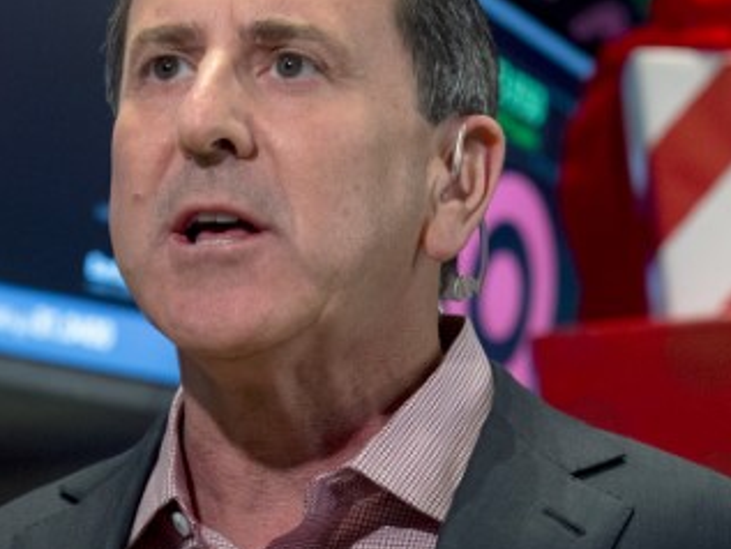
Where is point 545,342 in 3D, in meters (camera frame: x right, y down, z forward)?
(0.20, 0.08, 2.68)

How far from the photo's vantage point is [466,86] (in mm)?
2310

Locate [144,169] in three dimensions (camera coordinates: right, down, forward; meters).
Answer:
(-0.19, -0.09, 2.13)

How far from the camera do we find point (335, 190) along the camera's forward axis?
2108mm

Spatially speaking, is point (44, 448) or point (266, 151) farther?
point (44, 448)

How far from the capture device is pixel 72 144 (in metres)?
3.88

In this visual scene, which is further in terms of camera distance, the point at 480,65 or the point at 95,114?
the point at 95,114

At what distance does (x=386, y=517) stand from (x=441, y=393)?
15 centimetres

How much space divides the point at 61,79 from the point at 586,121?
123cm

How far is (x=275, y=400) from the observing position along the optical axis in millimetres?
2133

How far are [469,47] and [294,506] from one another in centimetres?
48

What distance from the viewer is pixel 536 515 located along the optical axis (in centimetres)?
199

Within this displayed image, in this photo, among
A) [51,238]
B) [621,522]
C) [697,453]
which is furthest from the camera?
[51,238]

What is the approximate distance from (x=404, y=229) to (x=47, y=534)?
43 cm

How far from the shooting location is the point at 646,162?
2790mm

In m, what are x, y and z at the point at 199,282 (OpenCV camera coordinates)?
(-0.14, 0.01, 2.05)

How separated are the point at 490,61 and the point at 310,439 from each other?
1.46ft

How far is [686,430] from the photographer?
8.56ft

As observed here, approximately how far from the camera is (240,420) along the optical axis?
2.15 m

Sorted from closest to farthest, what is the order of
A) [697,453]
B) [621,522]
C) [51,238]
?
1. [621,522]
2. [697,453]
3. [51,238]

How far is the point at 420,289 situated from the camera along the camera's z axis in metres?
2.24

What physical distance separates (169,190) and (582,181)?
93cm
